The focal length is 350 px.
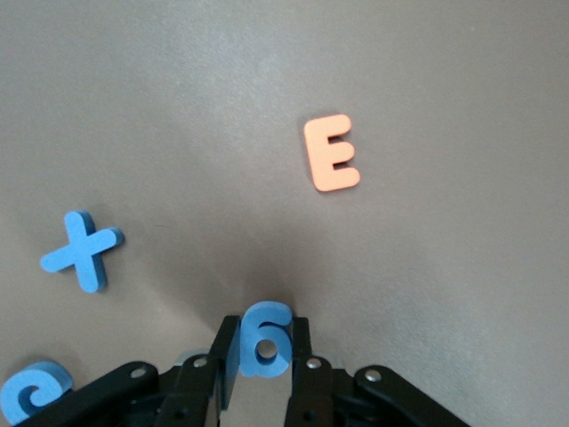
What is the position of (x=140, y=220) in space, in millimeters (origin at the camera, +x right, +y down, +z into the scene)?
(-69, 1, 163)

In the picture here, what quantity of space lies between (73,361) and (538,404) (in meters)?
0.233

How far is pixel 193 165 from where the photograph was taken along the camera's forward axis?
16.0cm

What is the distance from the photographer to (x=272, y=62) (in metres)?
0.155

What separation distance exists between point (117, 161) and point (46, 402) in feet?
0.397

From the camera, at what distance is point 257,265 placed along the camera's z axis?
0.165m

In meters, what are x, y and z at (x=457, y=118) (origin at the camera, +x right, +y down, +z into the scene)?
(0.078, -0.045, 0.157)

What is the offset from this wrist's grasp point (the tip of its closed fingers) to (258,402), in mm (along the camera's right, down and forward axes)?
(-4, 30, 7)

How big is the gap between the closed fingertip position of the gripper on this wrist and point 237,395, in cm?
3.1

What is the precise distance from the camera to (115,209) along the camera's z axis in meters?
0.162

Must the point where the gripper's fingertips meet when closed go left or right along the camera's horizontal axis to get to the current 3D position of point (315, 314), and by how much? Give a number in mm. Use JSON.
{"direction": "right", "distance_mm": 24}

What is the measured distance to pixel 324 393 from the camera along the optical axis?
3.79 inches

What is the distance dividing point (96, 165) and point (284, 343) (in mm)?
120

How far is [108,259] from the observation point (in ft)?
0.540

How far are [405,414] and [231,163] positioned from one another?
0.389 feet

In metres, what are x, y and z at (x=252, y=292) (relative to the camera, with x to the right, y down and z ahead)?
(-0.017, 0.036, 0.166)

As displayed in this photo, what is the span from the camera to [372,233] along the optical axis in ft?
0.534

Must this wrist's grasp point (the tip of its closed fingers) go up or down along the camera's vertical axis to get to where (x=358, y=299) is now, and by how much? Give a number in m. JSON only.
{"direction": "up", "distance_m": 0.023}

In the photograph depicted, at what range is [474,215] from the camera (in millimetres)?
162

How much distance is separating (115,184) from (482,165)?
0.172 m

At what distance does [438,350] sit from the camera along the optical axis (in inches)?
6.63

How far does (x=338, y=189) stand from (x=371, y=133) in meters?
0.030
